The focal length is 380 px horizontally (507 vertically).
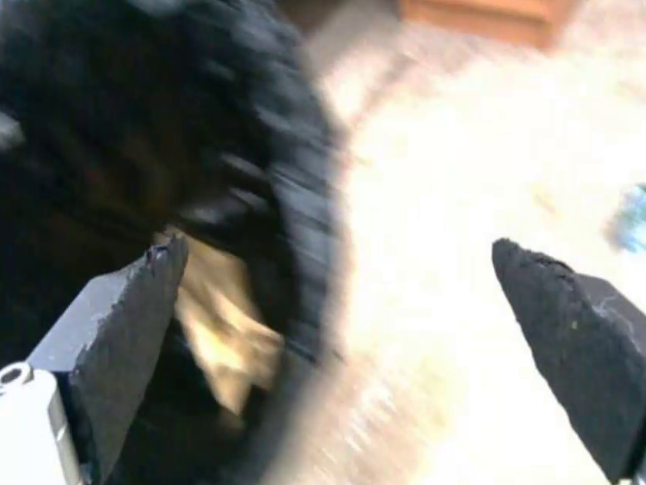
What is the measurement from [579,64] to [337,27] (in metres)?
0.64

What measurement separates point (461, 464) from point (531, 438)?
0.309 feet

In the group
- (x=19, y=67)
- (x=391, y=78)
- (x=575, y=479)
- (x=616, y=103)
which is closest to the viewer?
(x=19, y=67)

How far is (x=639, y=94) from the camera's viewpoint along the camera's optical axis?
30.75 inches

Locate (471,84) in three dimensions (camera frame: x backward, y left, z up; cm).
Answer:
(-89.5, -34.9, 28.0)

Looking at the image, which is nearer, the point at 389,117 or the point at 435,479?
the point at 435,479

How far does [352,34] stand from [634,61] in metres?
0.67

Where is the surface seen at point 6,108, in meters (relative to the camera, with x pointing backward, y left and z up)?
(-0.239, 0.209, 0.066)

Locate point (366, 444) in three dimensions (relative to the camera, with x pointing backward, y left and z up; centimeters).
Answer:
(-50.9, -6.0, -20.8)

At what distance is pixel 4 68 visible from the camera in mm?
229

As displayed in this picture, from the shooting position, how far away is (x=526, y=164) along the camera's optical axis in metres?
0.73

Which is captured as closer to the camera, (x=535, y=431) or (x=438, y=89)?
(x=535, y=431)

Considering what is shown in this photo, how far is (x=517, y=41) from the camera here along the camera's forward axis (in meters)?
0.95

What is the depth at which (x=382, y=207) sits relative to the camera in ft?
2.41

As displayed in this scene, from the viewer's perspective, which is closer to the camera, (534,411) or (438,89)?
(534,411)

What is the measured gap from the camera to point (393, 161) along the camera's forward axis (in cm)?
79.9

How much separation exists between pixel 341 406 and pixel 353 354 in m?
0.07

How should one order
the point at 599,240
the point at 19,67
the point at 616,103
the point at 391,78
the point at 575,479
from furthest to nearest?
the point at 391,78
the point at 616,103
the point at 599,240
the point at 575,479
the point at 19,67

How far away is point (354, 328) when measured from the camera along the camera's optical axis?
1.983 feet

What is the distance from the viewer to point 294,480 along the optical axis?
497 millimetres

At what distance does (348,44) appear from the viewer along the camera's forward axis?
1083 millimetres

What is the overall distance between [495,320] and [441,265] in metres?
0.11

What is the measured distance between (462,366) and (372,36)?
0.79 metres
